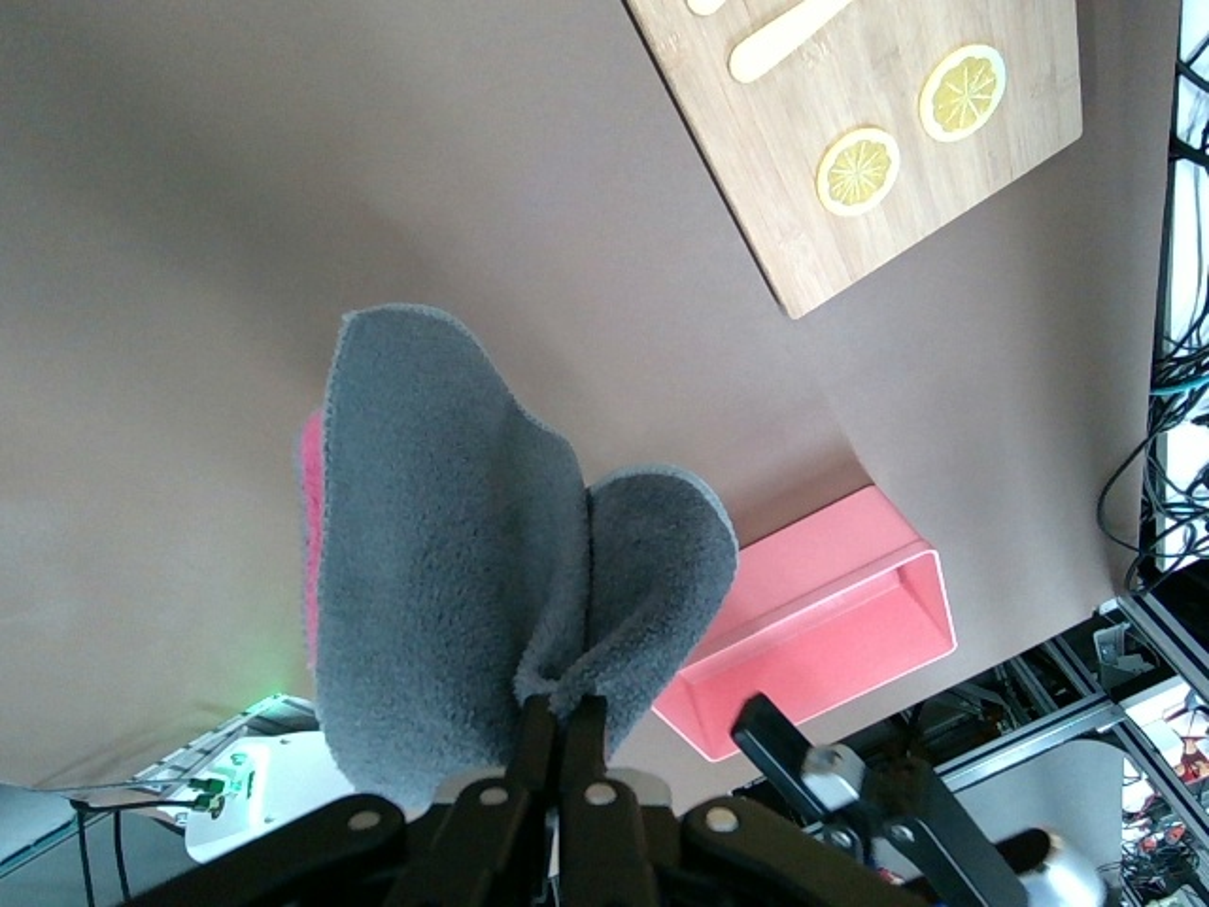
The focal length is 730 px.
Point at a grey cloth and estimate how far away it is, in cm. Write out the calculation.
Pixel: (488, 584)
Edges: (324, 553), (733, 568)
Apparent span = sqrt((733 - 324)^2 + (568 - 553)^2) = 409 px
True span ≈ 9.7 cm
Distance = focal length * true span / apparent span = 730 * 9.7 / 409 = 17.3 cm
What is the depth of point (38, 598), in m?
0.587
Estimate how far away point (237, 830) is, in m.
0.709
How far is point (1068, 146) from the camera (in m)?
0.548
